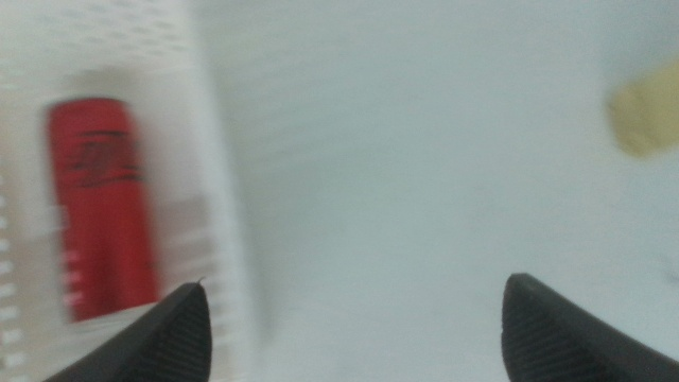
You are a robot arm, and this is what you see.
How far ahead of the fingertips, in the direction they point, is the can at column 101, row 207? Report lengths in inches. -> 7.4
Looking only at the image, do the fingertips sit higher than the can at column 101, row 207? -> no
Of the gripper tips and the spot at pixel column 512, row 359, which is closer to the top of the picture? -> the gripper tips
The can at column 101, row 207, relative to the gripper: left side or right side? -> left
